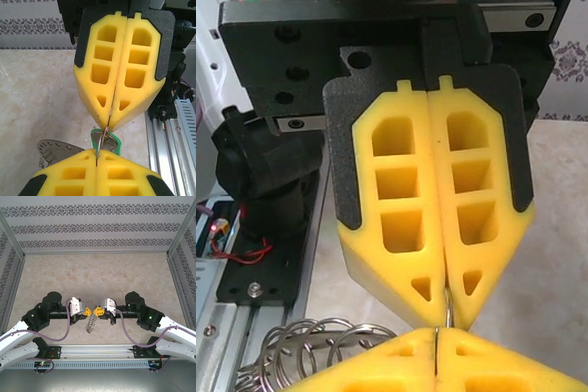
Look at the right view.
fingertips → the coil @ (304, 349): 30.6 cm
